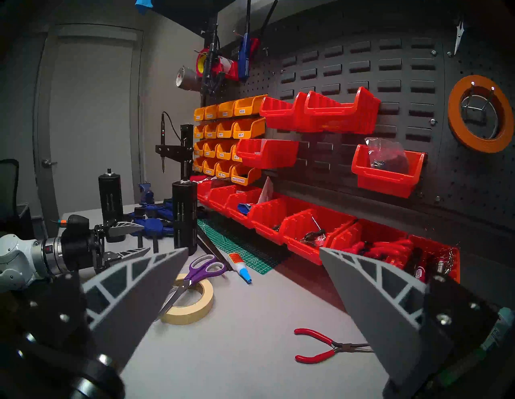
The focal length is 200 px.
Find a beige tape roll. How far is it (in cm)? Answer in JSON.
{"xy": [179, 315], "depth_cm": 30.5}
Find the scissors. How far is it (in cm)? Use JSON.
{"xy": [206, 266], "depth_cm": 42.4}
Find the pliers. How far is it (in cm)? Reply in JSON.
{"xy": [338, 347], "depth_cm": 28.1}
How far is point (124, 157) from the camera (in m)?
2.042
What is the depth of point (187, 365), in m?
0.242
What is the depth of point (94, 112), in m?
1.728
